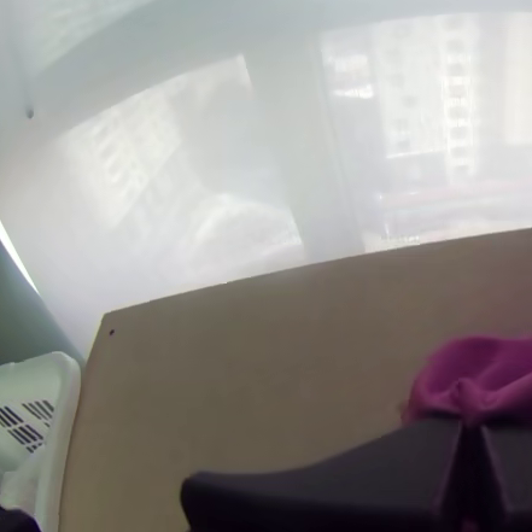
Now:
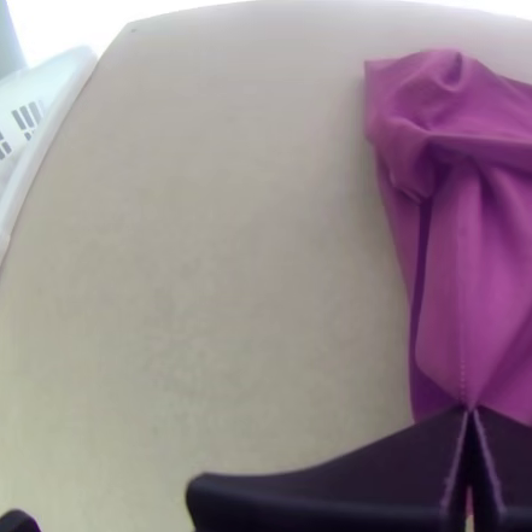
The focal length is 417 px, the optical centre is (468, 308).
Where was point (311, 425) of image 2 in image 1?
out of view
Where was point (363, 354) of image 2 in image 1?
out of view
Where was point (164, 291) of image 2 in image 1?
out of view
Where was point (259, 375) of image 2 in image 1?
out of view
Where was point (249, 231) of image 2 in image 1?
out of view
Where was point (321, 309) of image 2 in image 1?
out of view
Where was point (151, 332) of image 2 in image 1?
out of view
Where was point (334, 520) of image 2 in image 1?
on the gripper
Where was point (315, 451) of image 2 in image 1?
out of view
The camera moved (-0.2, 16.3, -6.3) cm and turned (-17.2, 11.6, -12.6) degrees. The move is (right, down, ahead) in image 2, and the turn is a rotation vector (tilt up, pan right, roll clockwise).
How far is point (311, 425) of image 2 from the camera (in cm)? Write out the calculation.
Same point in image 1: out of view, so can't triangulate
Depth by eye ≈ 17.6 cm
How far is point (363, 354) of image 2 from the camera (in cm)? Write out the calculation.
Same point in image 1: out of view, so can't triangulate
Depth by eye ≈ 19.5 cm
